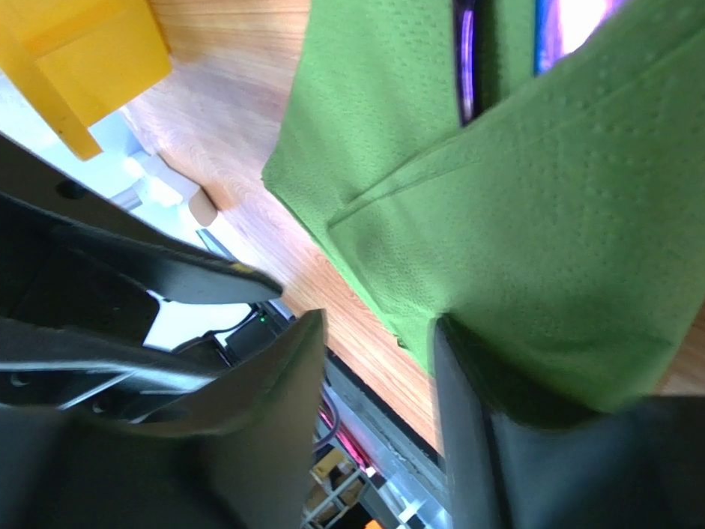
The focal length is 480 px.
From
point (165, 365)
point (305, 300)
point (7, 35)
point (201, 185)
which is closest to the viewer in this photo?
point (165, 365)

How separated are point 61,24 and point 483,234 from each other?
186 mm

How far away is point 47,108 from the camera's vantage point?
8.03 inches

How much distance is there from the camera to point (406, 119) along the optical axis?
104mm

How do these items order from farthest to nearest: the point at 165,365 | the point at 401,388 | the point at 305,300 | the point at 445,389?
the point at 305,300 → the point at 401,388 → the point at 165,365 → the point at 445,389

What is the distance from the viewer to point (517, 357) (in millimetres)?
117

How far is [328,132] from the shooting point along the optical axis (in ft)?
0.463

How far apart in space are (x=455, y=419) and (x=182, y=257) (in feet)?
0.376

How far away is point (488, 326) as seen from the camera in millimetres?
122

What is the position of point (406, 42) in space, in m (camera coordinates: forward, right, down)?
(0.088, 0.010, -0.041)

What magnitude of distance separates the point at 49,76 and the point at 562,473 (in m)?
0.228

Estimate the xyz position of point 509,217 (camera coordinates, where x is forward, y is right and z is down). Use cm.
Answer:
(9.0, 3.0, -0.9)

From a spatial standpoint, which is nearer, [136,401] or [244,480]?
[244,480]

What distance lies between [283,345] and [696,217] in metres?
0.084

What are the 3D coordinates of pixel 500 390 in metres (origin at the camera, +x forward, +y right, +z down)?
(0.083, 0.026, 0.022)

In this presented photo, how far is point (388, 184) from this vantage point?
0.127 meters

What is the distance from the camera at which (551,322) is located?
0.097 meters

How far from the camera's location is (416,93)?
0.313 feet

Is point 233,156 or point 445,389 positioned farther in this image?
point 233,156

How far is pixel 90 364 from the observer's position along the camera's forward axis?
15.4 cm

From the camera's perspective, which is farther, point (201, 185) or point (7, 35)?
point (201, 185)

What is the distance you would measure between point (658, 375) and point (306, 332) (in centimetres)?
7.7
